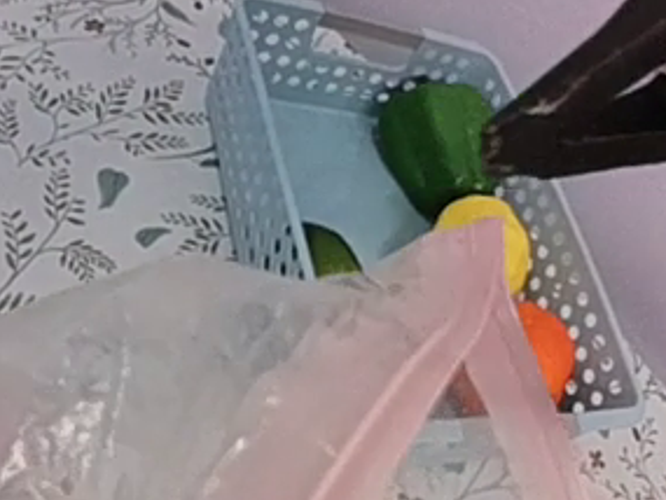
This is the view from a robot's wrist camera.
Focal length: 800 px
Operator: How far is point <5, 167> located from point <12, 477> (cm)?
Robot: Roughly 21.2cm
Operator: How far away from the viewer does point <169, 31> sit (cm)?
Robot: Roughly 55.0cm
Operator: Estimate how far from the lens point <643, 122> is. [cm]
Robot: Roughly 17.4cm
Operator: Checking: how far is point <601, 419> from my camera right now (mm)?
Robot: Roughly 423mm
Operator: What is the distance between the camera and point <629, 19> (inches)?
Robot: Roughly 5.7in
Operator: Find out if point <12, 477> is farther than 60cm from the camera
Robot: No
